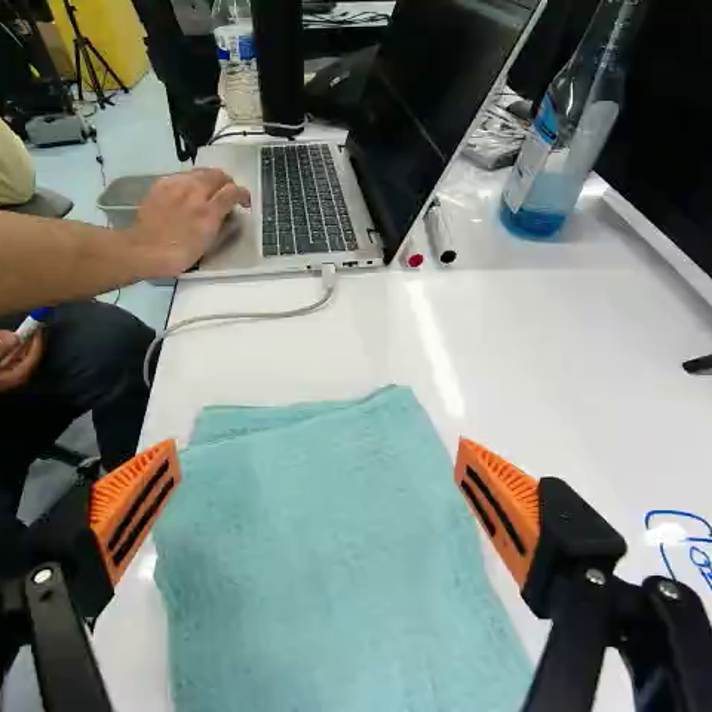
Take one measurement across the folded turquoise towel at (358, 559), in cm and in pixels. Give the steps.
Actual size ≈ 18.3 cm
Endpoints: (157, 583), (481, 545)
Apparent size = sqrt((481 - 157)^2 + (583 - 545)^2) = 326 px
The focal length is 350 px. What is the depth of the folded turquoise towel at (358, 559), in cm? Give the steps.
Depth = focal length * actual size / apparent size = 350 * 18.3 / 326 = 19.6 cm
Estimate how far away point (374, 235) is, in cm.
39.5
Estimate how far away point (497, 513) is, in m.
0.140
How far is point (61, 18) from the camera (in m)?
2.795
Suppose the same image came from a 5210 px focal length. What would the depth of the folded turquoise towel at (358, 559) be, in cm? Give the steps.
Depth = focal length * actual size / apparent size = 5210 * 18.3 / 326 = 292.5 cm
